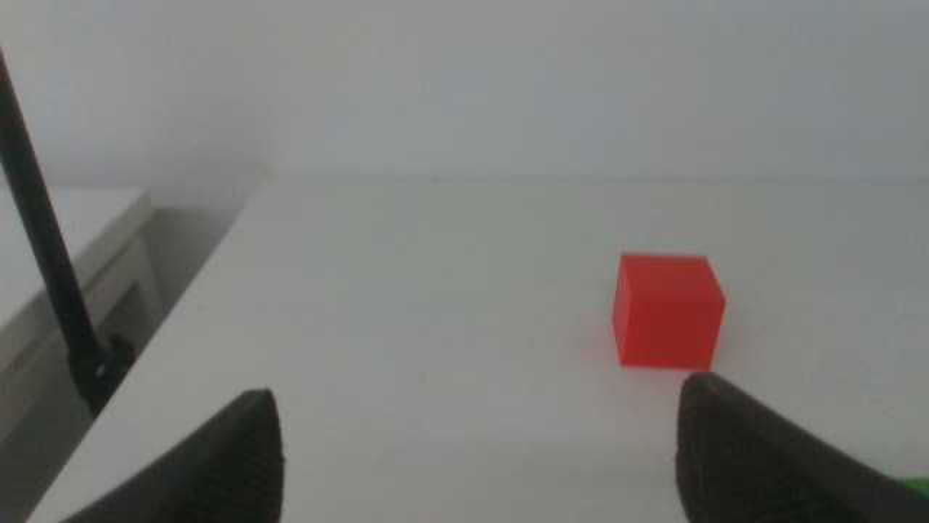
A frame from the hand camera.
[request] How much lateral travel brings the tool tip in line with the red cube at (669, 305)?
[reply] 11.3cm right or so.
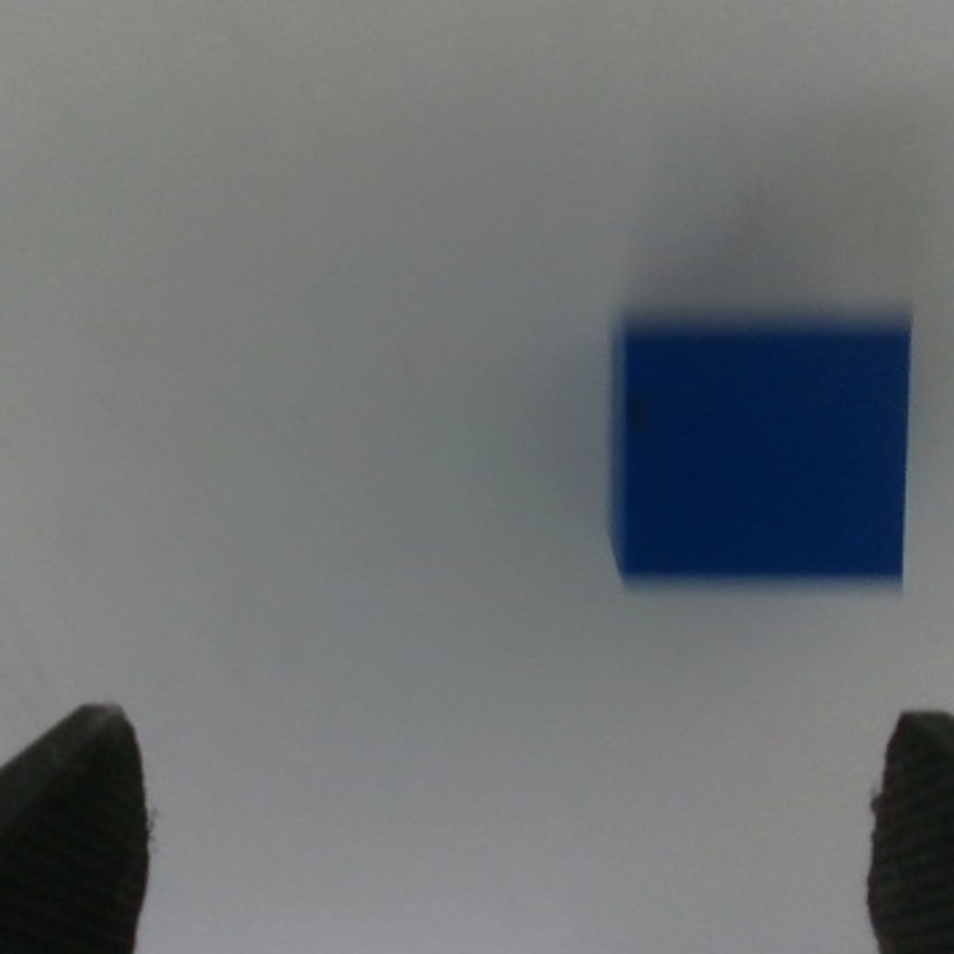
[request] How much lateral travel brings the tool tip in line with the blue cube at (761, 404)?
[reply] 4.9cm right or so.
